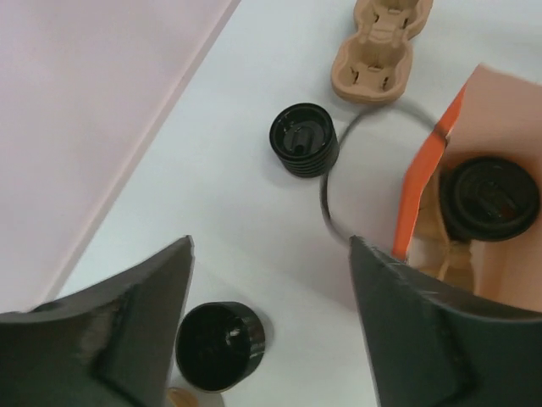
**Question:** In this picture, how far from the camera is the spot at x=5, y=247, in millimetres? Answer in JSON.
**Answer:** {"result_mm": 496}

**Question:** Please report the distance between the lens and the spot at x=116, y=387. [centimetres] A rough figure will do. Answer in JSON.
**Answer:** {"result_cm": 8}

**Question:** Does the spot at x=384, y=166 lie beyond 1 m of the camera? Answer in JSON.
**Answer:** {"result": false}

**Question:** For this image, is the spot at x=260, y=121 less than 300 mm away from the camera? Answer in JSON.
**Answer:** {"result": false}

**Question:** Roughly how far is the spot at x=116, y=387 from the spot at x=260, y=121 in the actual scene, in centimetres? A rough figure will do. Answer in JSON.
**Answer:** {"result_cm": 52}

